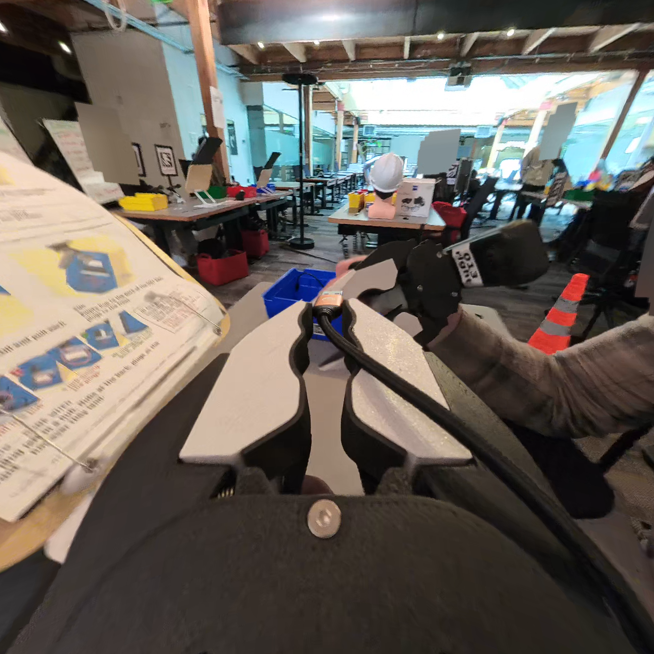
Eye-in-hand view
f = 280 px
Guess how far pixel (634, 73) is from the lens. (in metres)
4.82 metres or so.

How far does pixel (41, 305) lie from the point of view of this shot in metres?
Approximately 0.25 metres.

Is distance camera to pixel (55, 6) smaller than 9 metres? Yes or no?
yes

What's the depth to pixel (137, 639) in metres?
It's roughly 0.04 metres from the lens.

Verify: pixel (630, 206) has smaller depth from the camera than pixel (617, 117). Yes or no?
yes

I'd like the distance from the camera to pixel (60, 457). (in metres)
0.20 metres, roughly.

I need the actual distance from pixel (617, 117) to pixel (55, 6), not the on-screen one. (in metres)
approx 9.96 metres

